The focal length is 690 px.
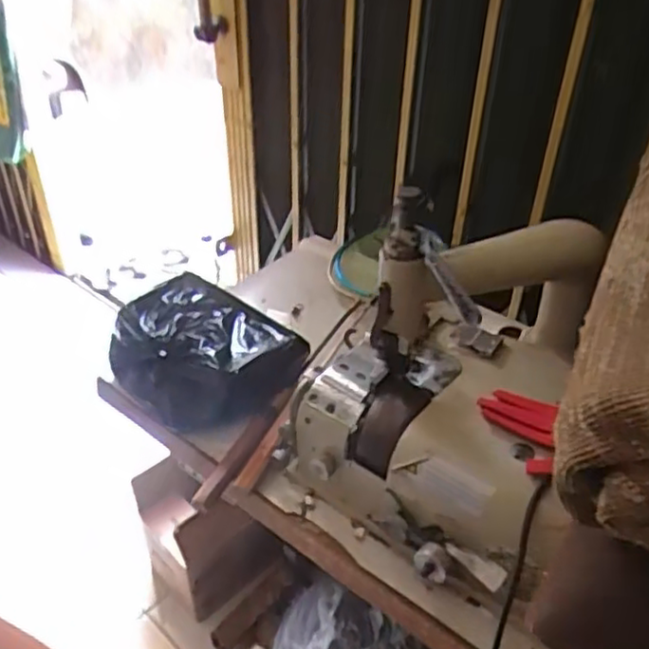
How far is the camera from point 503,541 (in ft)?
2.149

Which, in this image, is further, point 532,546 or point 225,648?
point 225,648

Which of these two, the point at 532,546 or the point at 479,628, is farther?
the point at 479,628

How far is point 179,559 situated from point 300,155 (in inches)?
30.96

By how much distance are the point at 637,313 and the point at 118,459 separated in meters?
1.894

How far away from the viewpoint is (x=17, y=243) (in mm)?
2289

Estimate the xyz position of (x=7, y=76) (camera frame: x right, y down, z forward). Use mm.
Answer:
(-765, -598, 1674)

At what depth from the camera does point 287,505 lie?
0.804 meters

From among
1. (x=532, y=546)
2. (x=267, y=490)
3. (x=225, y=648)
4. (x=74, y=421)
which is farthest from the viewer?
(x=74, y=421)

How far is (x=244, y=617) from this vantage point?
1406 mm

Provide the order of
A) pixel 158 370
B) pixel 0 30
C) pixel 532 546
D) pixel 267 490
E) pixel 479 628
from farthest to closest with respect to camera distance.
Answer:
pixel 0 30 → pixel 158 370 → pixel 267 490 → pixel 479 628 → pixel 532 546

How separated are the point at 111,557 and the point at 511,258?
1.716 metres

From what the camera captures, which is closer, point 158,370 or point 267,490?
point 267,490

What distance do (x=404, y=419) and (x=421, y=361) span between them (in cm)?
8.9

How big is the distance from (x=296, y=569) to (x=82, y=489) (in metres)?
0.983

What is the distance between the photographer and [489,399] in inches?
28.71

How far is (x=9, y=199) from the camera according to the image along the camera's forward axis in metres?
2.182

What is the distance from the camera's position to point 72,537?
207.2 cm

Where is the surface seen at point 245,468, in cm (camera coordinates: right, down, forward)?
(-9.2, 16.7, 80.9)

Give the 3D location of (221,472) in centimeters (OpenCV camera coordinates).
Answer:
(-12.3, 17.6, 83.1)

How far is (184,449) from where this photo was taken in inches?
34.66

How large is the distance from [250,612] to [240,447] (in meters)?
0.722

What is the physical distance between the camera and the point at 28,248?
2.317 m
